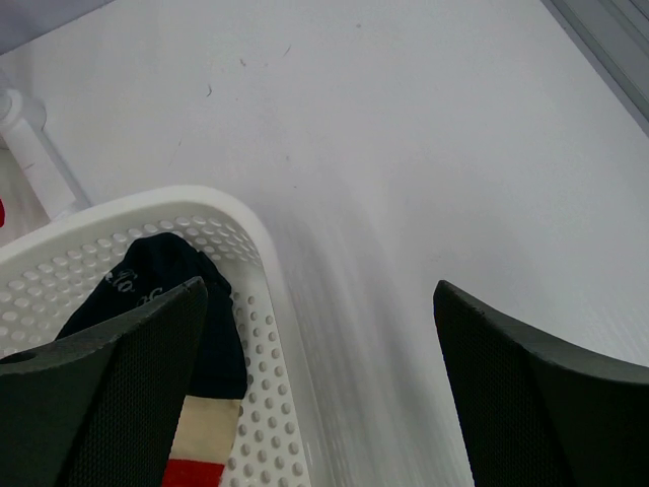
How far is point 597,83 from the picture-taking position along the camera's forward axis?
0.936ft

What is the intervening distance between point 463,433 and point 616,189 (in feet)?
0.729

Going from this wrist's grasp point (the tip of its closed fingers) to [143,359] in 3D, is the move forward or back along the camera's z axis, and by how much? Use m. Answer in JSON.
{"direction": "back", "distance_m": 0.051}

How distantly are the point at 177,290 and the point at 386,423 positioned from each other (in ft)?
0.552

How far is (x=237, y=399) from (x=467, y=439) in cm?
17.4

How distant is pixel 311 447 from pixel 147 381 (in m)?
0.091

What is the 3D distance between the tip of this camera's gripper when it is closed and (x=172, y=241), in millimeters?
125

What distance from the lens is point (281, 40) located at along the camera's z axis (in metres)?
0.377

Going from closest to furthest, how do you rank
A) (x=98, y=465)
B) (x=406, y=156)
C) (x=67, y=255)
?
(x=98, y=465) → (x=67, y=255) → (x=406, y=156)

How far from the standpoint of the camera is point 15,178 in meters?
0.400

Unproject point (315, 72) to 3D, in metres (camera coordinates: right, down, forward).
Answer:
(-0.009, -0.152, 0.352)

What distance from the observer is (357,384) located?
25.2 centimetres

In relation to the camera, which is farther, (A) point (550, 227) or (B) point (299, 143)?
(B) point (299, 143)

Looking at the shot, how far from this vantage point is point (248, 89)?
1.195ft

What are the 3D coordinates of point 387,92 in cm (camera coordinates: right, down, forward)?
(5.1, -12.4, 32.6)

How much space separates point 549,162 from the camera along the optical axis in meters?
0.273

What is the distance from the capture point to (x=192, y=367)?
0.135 meters

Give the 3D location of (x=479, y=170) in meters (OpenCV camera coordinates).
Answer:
(0.110, -0.052, 0.283)

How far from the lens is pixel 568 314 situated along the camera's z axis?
23.8cm

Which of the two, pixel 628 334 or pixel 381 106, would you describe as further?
pixel 381 106

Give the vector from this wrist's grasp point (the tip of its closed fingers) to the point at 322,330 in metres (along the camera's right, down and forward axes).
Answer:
(0.001, 0.041, 0.121)

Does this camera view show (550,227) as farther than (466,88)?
No

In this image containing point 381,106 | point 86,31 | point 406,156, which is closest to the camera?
point 406,156

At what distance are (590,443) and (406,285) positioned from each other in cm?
20.4

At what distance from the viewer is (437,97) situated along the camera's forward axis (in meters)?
0.313

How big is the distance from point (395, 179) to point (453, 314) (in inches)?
7.26

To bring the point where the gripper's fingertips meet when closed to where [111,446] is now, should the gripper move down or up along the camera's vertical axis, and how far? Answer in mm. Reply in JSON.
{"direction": "down", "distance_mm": 26}
